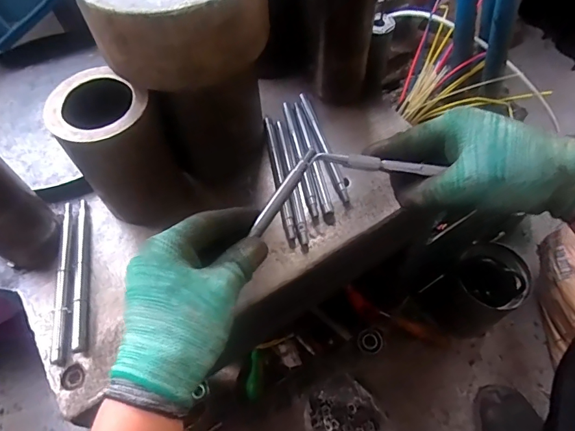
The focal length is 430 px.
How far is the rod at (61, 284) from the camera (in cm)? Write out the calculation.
Edge pixels: (70, 204), (57, 364)
Physical size ≈ 15.9 cm
Size in pixels = sqrt((70 - 57)^2 + (364 - 204)^2) = 161 px
Distance = focal length * physical size / size in pixels = 430 * 15.9 / 161 = 42.5 cm
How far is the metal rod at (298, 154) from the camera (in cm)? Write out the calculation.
Edge pixels: (287, 104), (303, 250)
Physical size ≈ 16.6 cm
Size in pixels = sqrt((303 - 287)^2 + (250 - 104)^2) = 147 px
Distance = focal length * physical size / size in pixels = 430 * 16.6 / 147 = 48.6 cm
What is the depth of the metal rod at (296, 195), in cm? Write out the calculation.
Edge pixels: (281, 123), (304, 246)
Physical size ≈ 13.9 cm
Size in pixels = sqrt((304 - 281)^2 + (246 - 123)^2) = 125 px
Distance = focal length * physical size / size in pixels = 430 * 13.9 / 125 = 47.8 cm
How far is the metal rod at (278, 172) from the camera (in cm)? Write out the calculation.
Edge pixels: (267, 116), (292, 243)
Physical size ≈ 14.2 cm
Size in pixels = sqrt((292 - 267)^2 + (243 - 116)^2) = 129 px
Distance = focal length * physical size / size in pixels = 430 * 14.2 / 129 = 47.3 cm
